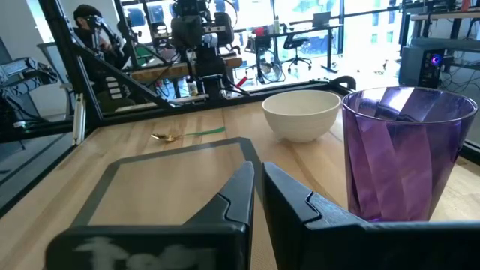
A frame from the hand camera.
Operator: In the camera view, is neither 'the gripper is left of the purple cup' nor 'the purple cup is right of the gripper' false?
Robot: yes
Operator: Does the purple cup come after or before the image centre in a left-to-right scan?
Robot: after
